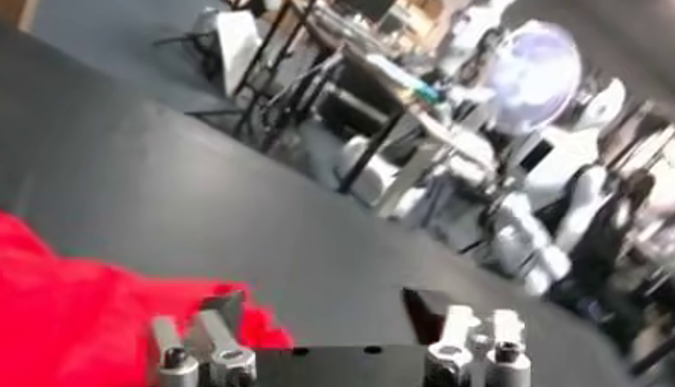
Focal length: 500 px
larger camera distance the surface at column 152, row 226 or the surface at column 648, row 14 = surface at column 648, row 14
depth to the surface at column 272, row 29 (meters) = 3.13
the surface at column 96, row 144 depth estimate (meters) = 0.42
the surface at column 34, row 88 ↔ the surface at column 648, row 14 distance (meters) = 6.84
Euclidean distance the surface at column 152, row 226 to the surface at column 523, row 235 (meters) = 1.58
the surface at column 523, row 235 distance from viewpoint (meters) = 1.75
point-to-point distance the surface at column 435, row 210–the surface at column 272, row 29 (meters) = 1.74
